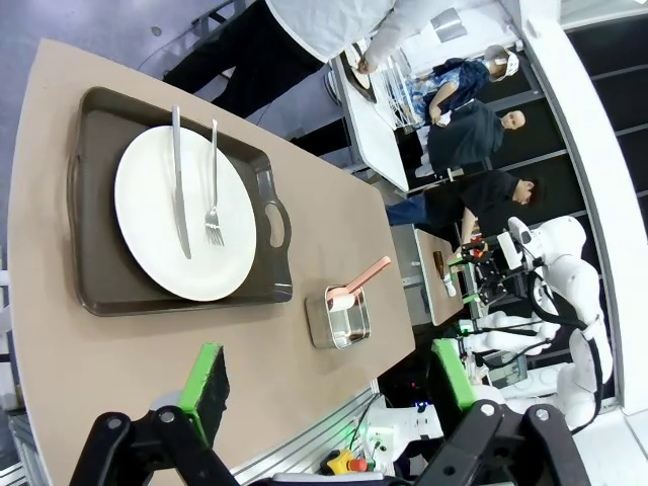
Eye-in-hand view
Input: In terms of distance to the camera, which is greater: the surface at column 562, row 247 or the table at column 41, row 335?
Output: surface at column 562, row 247
Input: quick check: the surface at column 332, row 43 or the surface at column 319, row 261 closer to cam?
Output: surface at column 319, row 261
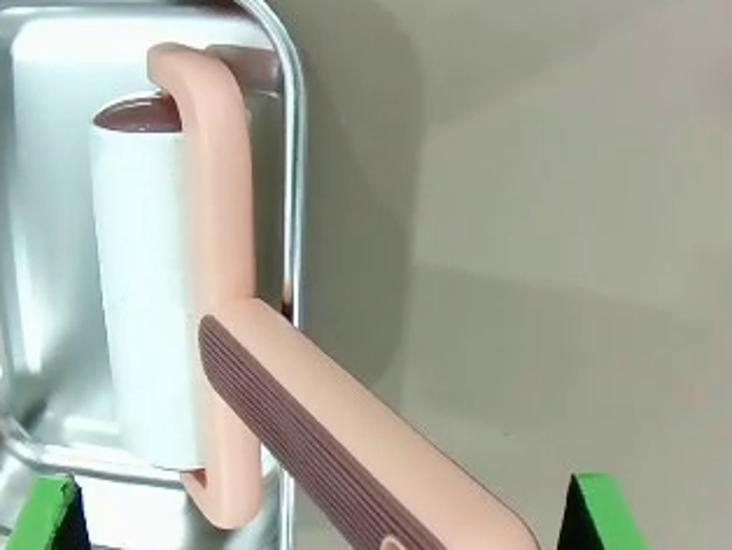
Input: In terms of distance to the camera, which is greater: the surface at column 667, row 513 or the pink roller handle at column 336, row 460?
Output: surface at column 667, row 513
Input: quick check: the surface at column 236, row 509 or the surface at column 374, row 446 closer to cam?
Output: surface at column 374, row 446
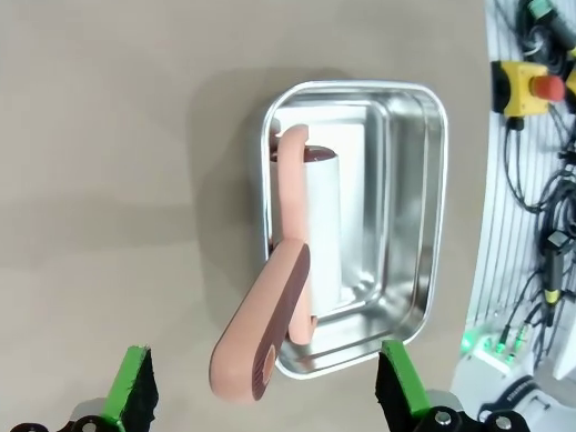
Input: In terms of distance to the camera, which is greater: the white roll at column 324, row 230 or the handle at column 263, row 337?
Output: white roll
Input: quick check: the surface at column 451, row 91 or the surface at column 325, row 225 closer to cam?
Output: surface at column 325, row 225
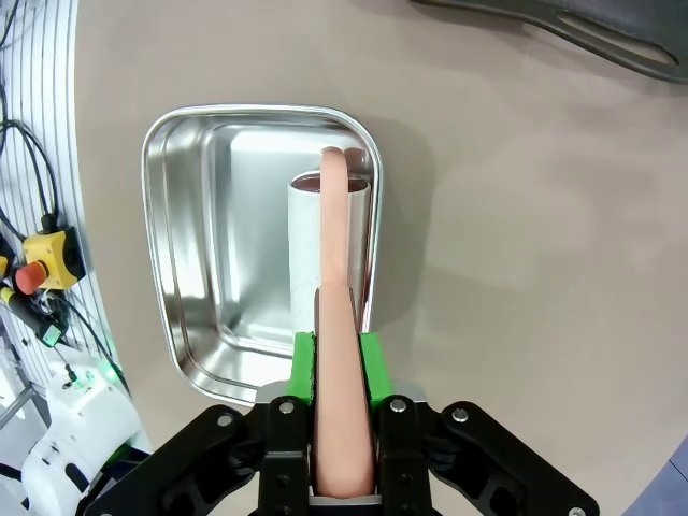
Input: In terms of distance to the camera, which is greater: the surface at column 287, row 171 or the salmon-pink handle at column 335, row 324?
Output: surface at column 287, row 171
Input: quick check: the surface at column 553, row 184 or the surface at column 248, row 428 closer to cam?
Output: surface at column 248, row 428
